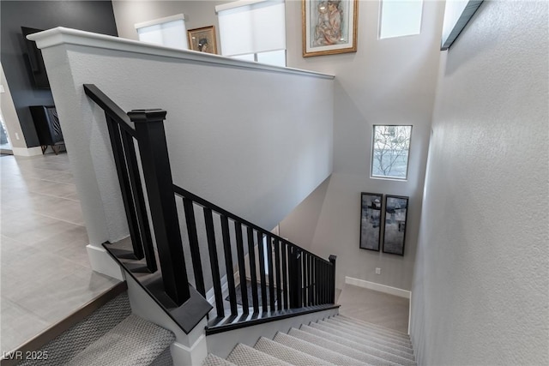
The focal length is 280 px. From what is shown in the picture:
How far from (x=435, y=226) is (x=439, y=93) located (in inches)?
76.6

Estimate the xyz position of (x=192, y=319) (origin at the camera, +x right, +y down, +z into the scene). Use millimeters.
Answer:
(-374, 623, 1272)

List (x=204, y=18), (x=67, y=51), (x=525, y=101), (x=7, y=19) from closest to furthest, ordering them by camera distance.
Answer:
(x=525, y=101), (x=67, y=51), (x=7, y=19), (x=204, y=18)

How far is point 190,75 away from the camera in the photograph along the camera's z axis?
1786mm

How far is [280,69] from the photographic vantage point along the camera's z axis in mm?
2842

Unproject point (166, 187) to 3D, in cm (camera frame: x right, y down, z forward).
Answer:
(-45, 2, 116)

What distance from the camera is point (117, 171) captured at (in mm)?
1344

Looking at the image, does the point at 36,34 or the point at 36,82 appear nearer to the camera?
the point at 36,34

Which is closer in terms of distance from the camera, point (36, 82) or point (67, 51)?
point (67, 51)

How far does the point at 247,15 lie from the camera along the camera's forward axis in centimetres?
534

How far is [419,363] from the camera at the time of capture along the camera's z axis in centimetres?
229

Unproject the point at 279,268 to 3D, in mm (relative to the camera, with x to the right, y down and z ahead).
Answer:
(43, 774, 2512)

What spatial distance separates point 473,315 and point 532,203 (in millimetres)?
572

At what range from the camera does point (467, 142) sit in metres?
1.23

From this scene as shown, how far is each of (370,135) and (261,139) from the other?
3086 mm

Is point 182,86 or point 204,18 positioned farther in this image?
point 204,18

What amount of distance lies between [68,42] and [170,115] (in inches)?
24.0

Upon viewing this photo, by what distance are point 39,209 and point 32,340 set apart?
1766 millimetres

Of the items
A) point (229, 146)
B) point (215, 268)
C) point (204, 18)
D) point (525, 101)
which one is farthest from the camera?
point (204, 18)

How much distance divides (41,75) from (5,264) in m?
4.65

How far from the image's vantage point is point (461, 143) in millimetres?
1376

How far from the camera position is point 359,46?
4746 mm

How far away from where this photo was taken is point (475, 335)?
0.88 metres
